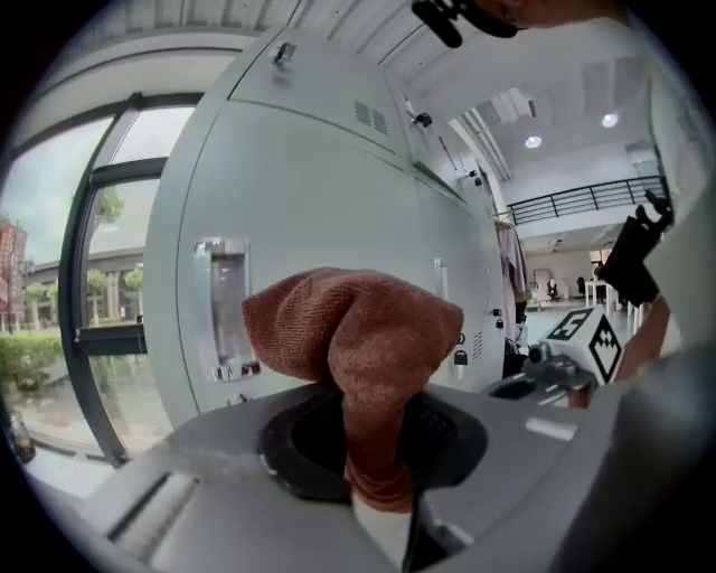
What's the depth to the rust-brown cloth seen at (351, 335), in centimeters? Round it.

7 cm

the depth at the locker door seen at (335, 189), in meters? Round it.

0.16 m

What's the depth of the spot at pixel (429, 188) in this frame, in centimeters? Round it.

27 cm

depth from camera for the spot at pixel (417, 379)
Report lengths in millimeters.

62 mm

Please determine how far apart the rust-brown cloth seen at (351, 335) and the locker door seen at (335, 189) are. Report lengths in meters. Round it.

0.15 m

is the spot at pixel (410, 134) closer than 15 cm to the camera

No

